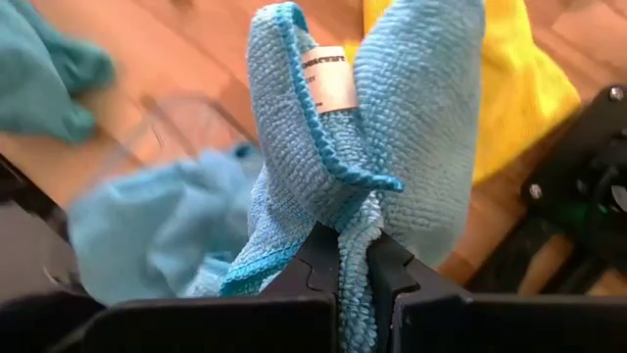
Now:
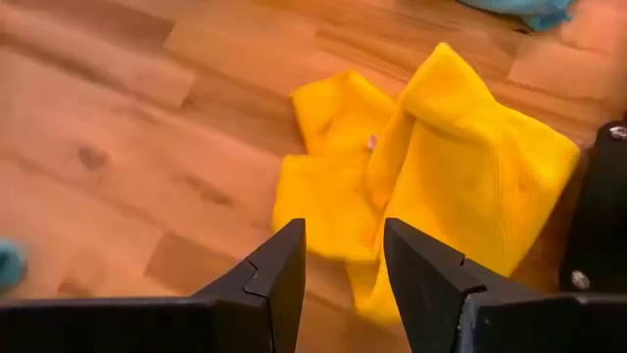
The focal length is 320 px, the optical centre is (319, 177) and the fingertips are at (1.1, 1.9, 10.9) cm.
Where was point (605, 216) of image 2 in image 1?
[574, 153]
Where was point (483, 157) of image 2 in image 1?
[504, 82]
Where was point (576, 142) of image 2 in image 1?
[579, 93]
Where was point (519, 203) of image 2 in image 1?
[516, 126]
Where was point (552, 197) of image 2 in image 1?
[542, 129]
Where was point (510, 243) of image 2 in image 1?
[497, 153]
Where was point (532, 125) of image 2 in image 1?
[550, 67]
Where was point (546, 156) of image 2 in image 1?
[551, 96]
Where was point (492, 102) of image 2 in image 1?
[528, 40]
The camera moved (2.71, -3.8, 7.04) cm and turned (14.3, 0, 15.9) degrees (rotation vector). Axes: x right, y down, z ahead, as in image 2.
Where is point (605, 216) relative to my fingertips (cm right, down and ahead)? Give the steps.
Same point in image 1: (574, 153)
Lens distortion: small
Without the rotation = (574, 153) rotated by (-14.3, 0, -15.9) degrees = (565, 164)
Shift in y = 164 - 216 = -52 px
Pixels from centre = 164 - 177 = -13 px
Depth = (focal length · move down - pixels from centre · move ahead) / shift = (320 · (-3.8) - (-13) · 7.04) / (-52) = (-1216 - (-91.52)) / (-52) = -1124.48 / (-52) = 21.6 cm
Right of the camera ≈ 19.6 cm
Down from the camera ≈ 2.6 cm
From the fingertips = (right, down, depth) - fingertips = (19.6, 2.6, 21.6) - (1.1, 1.9, 10.9) = (18.5, 0.7, 10.7) cm
Between the fingers? no
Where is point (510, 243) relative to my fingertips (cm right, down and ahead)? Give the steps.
Same point in image 1: (497, 153)
Lens distortion: small
Without the rotation = (497, 153) rotated by (-14.3, 0, -15.9) degrees = (494, 184)
Shift in y = 184 - 243 = -59 px
Pixels from centre = 184 - 177 = 7 px
Depth = (focal length · move down - pixels from centre · move ahead) / shift = (320 · (-3.8) - 7 · 7.04) / (-59) = (-1216 - 49.28) / (-59) = -1265.28 / (-59) = 21.4 cm
Right of the camera ≈ 12.9 cm
Down from the camera ≈ 4.5 cm
From the fingertips = (right, down, depth) - fingertips = (12.9, 4.5, 21.4) - (1.1, 1.9, 10.9) = (11.8, 2.6, 10.5) cm
Between the fingers? no
